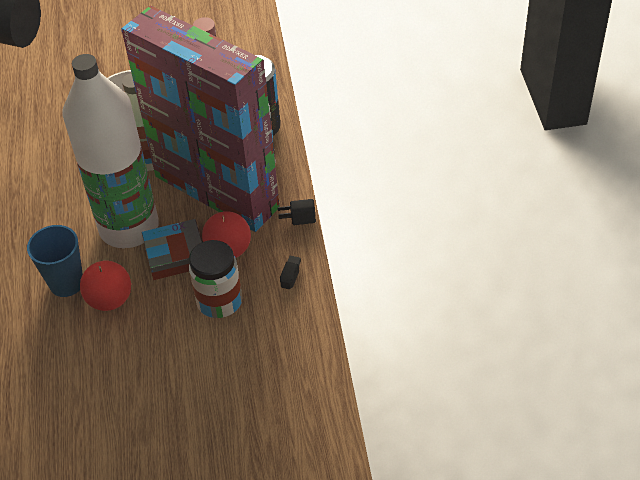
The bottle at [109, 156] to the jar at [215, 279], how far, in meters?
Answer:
~0.21 meters
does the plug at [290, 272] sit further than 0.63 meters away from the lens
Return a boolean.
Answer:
True
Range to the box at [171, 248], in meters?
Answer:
About 1.54 meters from the camera.
